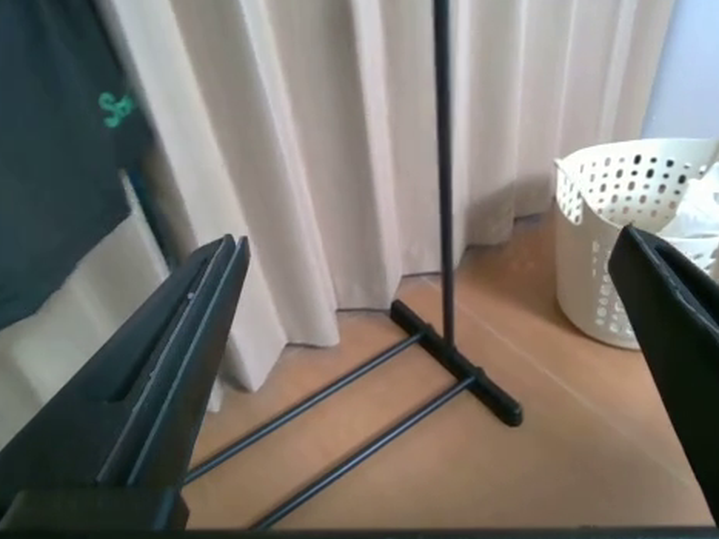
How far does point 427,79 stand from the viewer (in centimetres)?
97.9

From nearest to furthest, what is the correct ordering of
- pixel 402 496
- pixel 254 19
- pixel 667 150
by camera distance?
pixel 254 19 < pixel 402 496 < pixel 667 150

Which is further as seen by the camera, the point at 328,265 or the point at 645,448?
the point at 328,265

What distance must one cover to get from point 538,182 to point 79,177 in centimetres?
121.6

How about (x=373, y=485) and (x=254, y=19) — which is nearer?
(x=254, y=19)

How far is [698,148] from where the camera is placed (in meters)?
1.05

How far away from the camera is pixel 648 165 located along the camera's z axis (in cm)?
112.6

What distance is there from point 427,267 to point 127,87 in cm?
82.1

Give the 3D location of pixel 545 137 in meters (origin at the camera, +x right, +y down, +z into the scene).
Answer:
(0.489, -0.346, 1.292)

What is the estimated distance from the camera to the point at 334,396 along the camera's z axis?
107.1 centimetres

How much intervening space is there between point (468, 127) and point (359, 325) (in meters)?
0.53

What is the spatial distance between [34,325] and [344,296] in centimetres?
61.9

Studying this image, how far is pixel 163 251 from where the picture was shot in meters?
0.85

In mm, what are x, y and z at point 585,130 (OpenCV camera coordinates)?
(633, -391, 1370)

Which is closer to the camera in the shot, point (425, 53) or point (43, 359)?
point (43, 359)

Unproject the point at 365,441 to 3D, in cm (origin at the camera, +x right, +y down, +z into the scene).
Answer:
(1.3, 33.3, 98.1)

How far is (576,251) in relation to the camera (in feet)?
3.20

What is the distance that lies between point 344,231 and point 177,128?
0.42 m

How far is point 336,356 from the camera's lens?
115.5 centimetres

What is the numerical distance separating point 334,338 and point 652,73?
3.780 feet

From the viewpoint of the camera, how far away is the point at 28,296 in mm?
287

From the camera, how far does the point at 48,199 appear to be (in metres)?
0.35

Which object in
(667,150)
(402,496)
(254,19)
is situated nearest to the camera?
(254,19)
